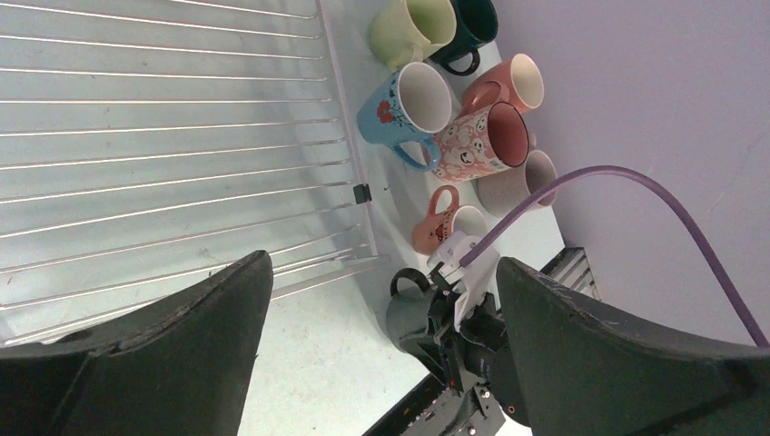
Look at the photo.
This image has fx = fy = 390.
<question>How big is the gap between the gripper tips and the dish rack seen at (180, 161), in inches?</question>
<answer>12.2 inches.</answer>
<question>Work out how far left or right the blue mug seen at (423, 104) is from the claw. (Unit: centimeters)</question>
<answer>4.8 centimeters to the right.</answer>
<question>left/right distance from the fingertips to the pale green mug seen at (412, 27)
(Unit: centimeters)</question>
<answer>3.4 centimeters to the right.</answer>
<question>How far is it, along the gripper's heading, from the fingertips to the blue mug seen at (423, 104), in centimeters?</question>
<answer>33.7 centimeters.</answer>
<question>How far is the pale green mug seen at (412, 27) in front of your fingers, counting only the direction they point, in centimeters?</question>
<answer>39.4 centimeters.</answer>
